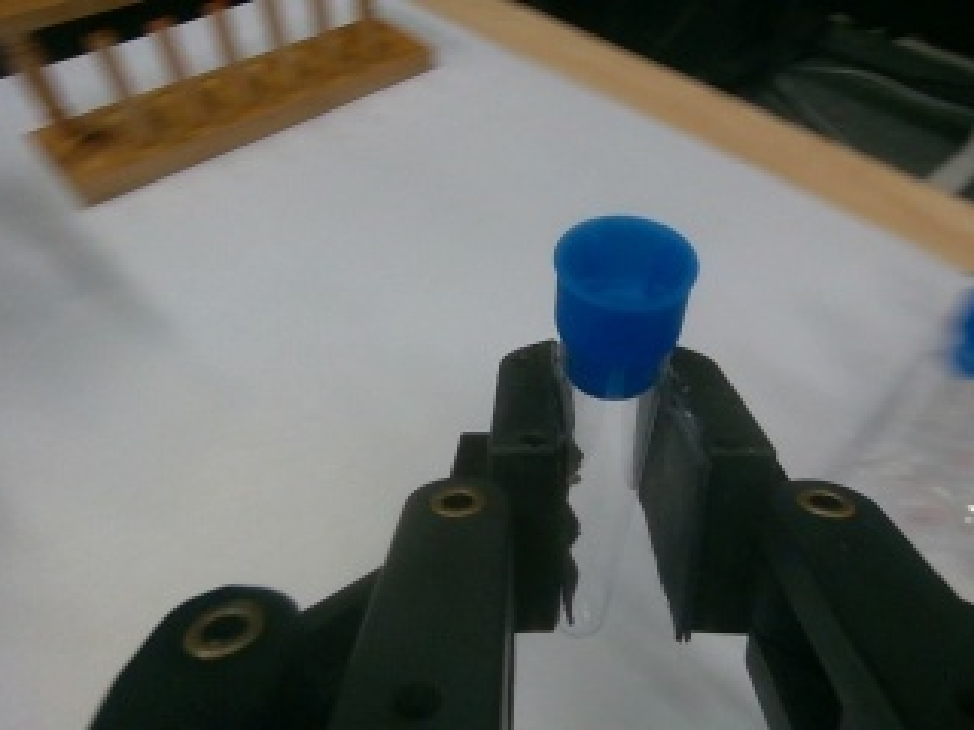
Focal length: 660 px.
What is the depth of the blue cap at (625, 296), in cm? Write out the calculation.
Physical size: about 2.1 cm
Edge pixels: (625, 217), (625, 396)
Size in pixels = 396 - 217 = 179 px
Distance = focal length * physical size / size in pixels = 660 * 2.1 / 179 = 7.7 cm
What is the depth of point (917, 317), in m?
0.316
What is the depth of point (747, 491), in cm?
7.5
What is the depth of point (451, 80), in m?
0.452
